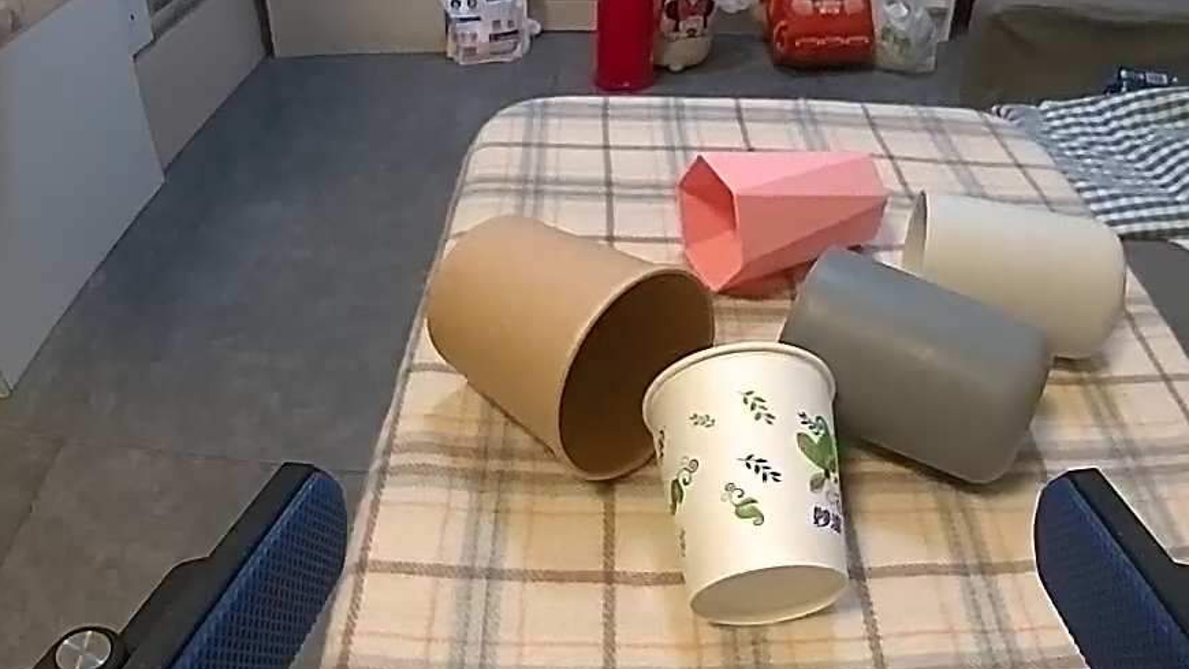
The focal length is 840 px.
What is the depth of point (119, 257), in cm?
125.0
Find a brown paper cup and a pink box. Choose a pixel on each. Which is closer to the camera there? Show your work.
Brown paper cup: pixel (570, 346), depth ≈ 28.1 cm
Pink box: pixel (782, 212), depth ≈ 40.9 cm
Compare the depths: 28.1 < 40.9
Closer: brown paper cup
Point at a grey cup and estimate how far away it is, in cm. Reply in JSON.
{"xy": [919, 367], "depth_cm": 31.0}
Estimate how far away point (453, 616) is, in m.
0.27
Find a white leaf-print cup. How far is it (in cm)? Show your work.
Location: (757, 490)
Opposite edges: (666, 489), (841, 476)
Size in the image = √((841 - 666)² + (489 - 476)²) = 175 px
Actual size ≈ 5.9 cm
Distance from the camera = focal length · actual size / size in the image = 840 · 5.9 / 175 = 28.3 cm
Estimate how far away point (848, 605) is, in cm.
28.5
